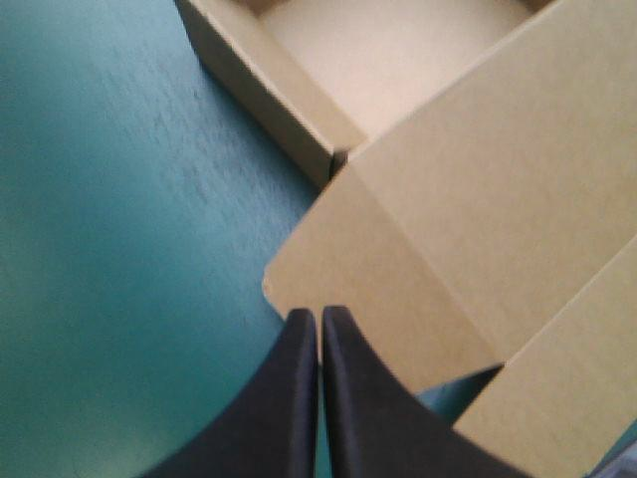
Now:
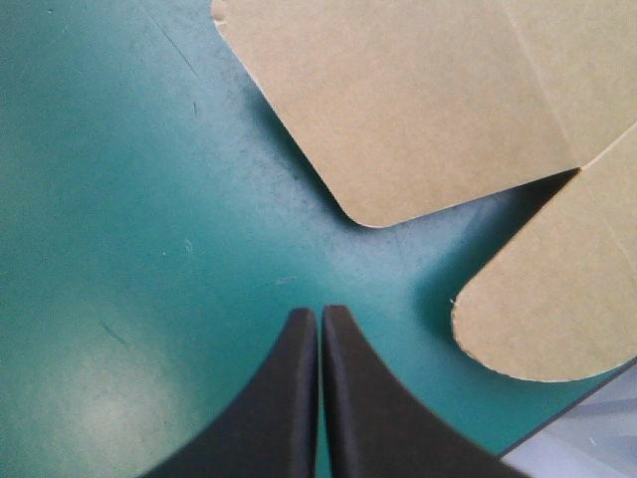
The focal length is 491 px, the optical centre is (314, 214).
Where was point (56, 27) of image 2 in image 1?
[152, 280]
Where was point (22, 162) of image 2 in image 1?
[128, 373]
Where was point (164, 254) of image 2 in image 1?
hidden
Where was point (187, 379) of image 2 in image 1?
out of view
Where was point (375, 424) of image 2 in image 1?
on the gripper
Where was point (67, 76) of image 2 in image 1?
[158, 312]
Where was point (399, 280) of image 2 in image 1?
hidden
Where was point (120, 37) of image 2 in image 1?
[193, 284]
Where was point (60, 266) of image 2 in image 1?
[151, 446]
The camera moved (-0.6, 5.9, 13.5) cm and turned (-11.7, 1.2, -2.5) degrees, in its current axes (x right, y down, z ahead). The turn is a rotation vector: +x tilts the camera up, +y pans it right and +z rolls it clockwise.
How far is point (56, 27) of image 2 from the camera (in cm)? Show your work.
Same point in image 1: (152, 280)
Lens distortion: small
Without the rotation = (152, 280) rotated by (11.7, -1.2, 2.5) degrees = (141, 172)
Disparity in y = 172 - 27 = 145 px
Pixels from centre = 172 - 214 = -42 px
Depth = (focal length · move down - pixels from centre · move ahead) / disparity = (491 · 5.9 - (-42) · 13.5) / 145 = (2896.9 - (-567)) / 145 = 3463.9 / 145 = 23.9 cm
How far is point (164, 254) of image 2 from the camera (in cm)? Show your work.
Same point in image 1: hidden, so can't triangulate
Depth by eye ≈ 24.1 cm
